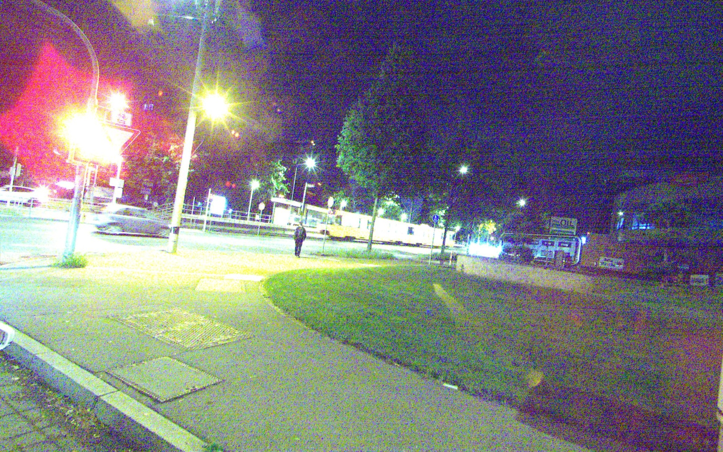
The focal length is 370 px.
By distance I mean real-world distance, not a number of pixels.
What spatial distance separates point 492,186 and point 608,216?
104 feet

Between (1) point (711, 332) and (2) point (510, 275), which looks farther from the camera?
(2) point (510, 275)

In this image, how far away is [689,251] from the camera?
10488mm

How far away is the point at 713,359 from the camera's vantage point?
4.67m

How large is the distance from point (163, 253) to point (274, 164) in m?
43.9

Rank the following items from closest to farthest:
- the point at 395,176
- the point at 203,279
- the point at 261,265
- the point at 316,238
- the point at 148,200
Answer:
the point at 203,279 → the point at 261,265 → the point at 395,176 → the point at 316,238 → the point at 148,200

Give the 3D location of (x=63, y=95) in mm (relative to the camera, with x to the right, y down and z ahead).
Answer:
(-34168, -15409, 42390)

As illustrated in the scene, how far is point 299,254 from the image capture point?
1791 centimetres

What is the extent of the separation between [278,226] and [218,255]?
30225 mm

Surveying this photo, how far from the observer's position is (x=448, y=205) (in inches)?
1388

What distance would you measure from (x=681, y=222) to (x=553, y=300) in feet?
24.3

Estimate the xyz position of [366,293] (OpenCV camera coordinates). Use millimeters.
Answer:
(71, 1029, 6853)

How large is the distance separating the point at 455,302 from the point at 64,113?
53.1 metres

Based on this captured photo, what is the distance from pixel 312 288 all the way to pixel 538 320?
166 inches

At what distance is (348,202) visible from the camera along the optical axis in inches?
2834

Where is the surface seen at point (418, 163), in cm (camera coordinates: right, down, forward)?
(347, -439, 2340)

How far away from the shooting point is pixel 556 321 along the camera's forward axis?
5505 mm

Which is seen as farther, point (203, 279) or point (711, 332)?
point (203, 279)

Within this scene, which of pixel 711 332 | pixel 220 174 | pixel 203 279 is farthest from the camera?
pixel 220 174

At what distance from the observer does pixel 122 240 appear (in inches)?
646

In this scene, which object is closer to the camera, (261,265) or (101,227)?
(261,265)

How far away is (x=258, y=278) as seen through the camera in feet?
30.6

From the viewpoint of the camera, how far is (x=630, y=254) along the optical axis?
2143 inches
